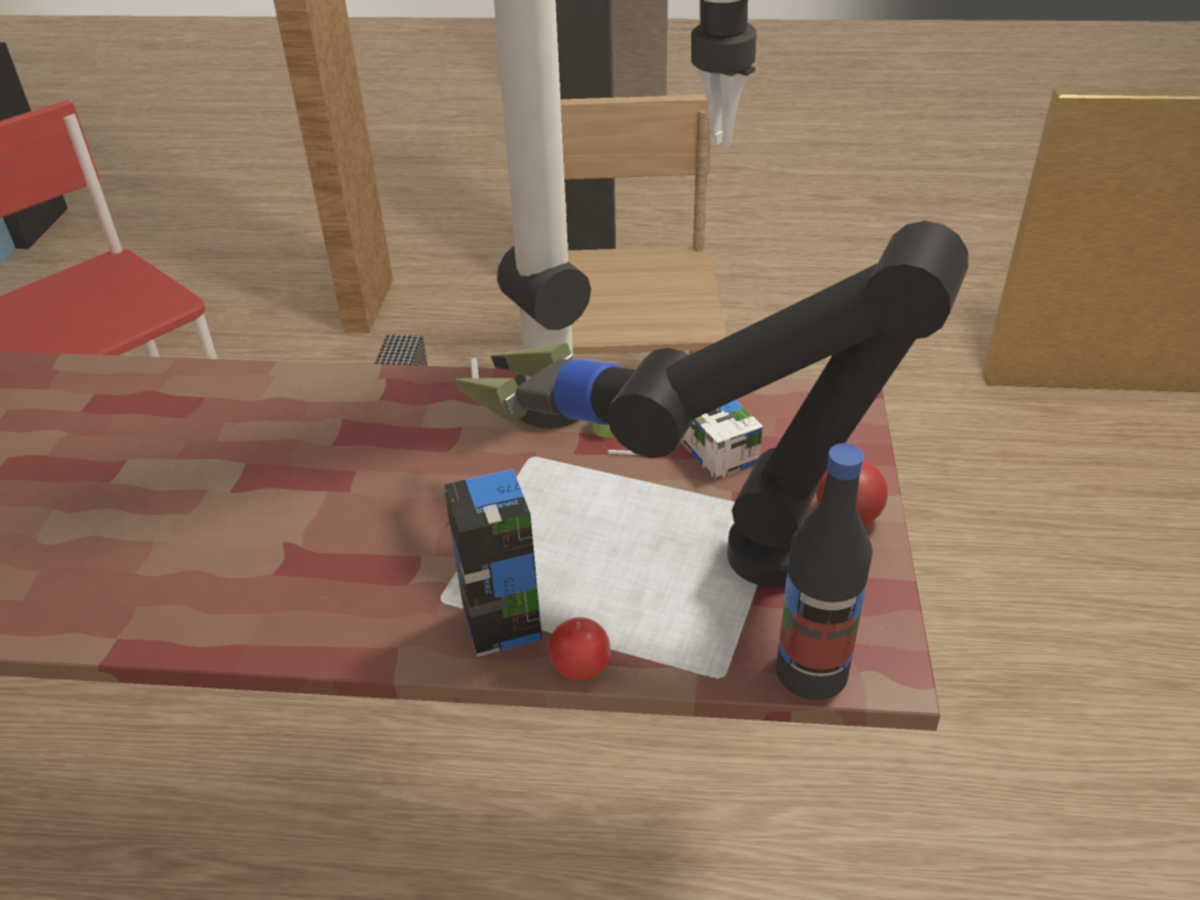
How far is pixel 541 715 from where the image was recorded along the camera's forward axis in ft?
7.284

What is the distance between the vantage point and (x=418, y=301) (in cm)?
342.6

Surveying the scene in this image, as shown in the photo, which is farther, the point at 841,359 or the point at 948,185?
the point at 948,185

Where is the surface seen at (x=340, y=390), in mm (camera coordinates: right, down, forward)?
(-369, -85, 1551)

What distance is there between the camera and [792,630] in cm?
107.9

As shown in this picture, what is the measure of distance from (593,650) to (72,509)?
719 millimetres

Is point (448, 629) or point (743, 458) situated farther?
point (743, 458)

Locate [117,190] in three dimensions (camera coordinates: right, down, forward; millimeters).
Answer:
(-1799, -968, 4064)

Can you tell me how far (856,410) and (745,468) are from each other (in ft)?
1.118

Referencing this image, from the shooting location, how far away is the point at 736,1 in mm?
1290

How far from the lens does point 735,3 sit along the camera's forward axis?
129.0cm

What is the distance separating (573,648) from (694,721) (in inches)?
45.67

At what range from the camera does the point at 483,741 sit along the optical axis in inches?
85.67

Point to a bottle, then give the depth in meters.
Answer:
(825, 585), 1.014 meters

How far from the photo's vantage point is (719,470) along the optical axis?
4.515ft

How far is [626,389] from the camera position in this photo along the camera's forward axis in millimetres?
1045

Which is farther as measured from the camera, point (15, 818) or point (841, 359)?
point (15, 818)

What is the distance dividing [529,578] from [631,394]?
0.232 meters
